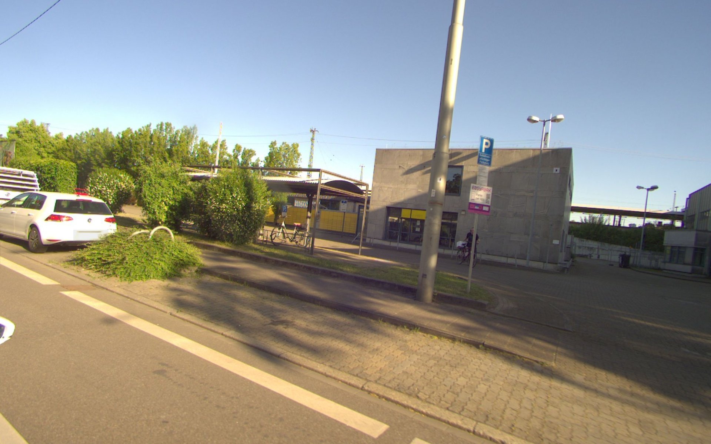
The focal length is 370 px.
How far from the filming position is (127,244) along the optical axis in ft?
25.9

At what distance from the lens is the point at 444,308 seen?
22.9ft

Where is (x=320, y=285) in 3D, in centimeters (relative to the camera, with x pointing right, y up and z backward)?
(-80, -112, -798)

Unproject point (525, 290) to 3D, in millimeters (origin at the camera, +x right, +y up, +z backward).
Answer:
(5136, -1718, -11158)

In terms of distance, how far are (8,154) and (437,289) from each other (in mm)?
25069

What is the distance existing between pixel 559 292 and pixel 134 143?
49.2 m

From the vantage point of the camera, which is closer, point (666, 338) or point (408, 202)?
point (666, 338)

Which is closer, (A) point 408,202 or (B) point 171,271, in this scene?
(B) point 171,271

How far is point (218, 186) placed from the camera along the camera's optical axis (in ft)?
37.1

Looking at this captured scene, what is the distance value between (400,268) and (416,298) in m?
3.96

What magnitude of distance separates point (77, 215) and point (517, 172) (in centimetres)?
2091

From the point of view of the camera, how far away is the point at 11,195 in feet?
38.6

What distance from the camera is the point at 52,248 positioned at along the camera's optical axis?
30.4 feet

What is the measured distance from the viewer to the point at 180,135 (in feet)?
138

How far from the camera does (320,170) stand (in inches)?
479

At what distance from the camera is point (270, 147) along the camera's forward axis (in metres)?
34.1

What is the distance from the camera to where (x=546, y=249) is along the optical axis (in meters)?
20.7

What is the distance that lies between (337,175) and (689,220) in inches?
3064

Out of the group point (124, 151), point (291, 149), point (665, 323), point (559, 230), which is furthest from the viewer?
point (124, 151)

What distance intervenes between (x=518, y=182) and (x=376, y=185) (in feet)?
31.3

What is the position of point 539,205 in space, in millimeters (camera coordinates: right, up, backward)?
(10477, 1435, -20962)

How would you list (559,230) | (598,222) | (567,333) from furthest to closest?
(598,222), (559,230), (567,333)

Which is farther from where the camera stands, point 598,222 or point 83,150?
point 598,222
